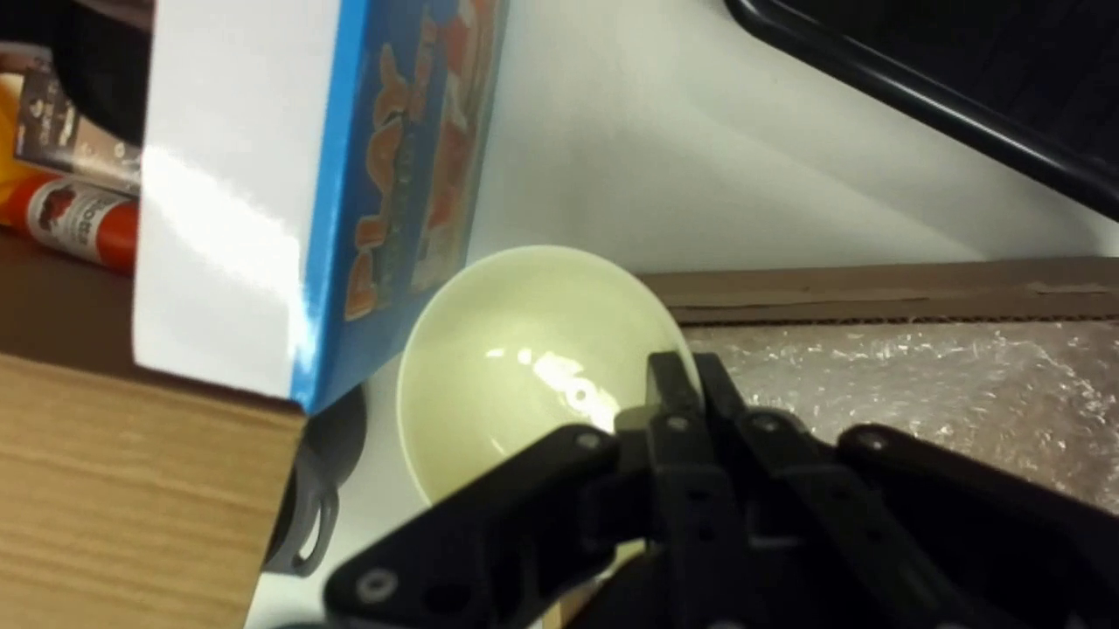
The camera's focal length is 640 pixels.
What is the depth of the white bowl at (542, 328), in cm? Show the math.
Real size ≈ 7.9 cm
Edge pixels: (397, 405), (658, 301)
Size in the image = √((658 − 397)² + (405 − 301)²) = 281 px
Depth = focal length × real size ÷ size in the image = 640 × 7.9 ÷ 281 = 18.0 cm
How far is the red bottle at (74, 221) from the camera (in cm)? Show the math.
Real size ≈ 3.0 cm
Edge pixels: (64, 251), (87, 185)
Size in the image = √((87 − 64)² + (251 − 185)²) = 70 px
Depth = focal length × real size ÷ size in the image = 640 × 3.0 ÷ 70 = 27.4 cm
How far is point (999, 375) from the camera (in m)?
0.25
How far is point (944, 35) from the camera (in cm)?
27.2
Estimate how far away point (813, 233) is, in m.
0.29
